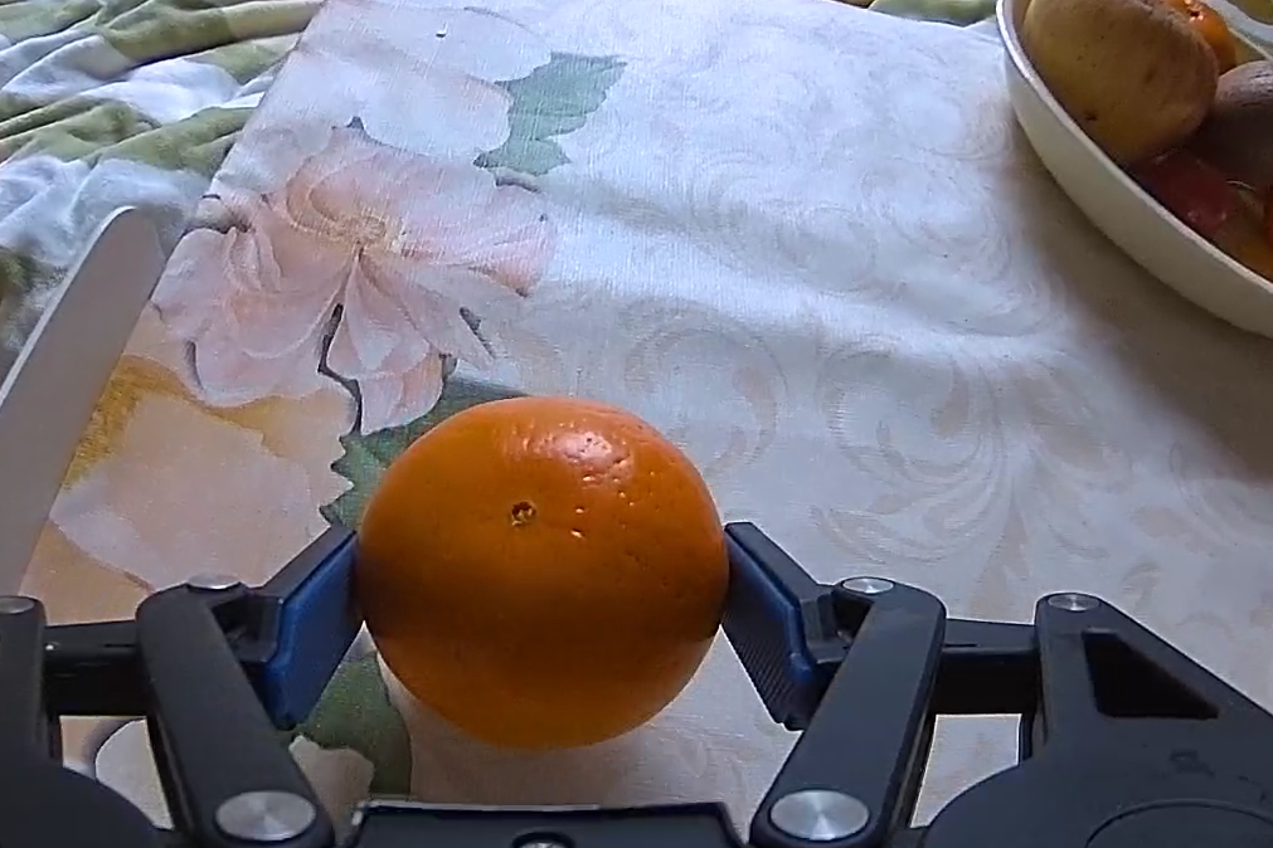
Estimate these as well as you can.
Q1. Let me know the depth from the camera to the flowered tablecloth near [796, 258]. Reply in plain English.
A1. It's about 24 centimetres away.

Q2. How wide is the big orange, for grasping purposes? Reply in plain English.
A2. I'd say 5 centimetres.

